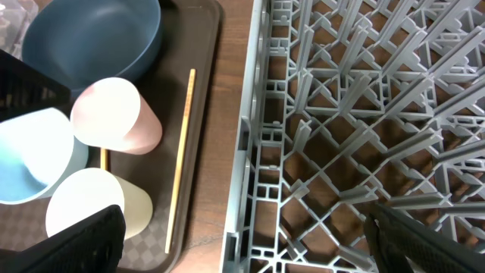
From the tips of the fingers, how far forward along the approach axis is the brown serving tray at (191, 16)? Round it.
Approx. 36 centimetres.
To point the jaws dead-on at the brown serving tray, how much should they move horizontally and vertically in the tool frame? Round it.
8 centimetres left and 8 centimetres up.
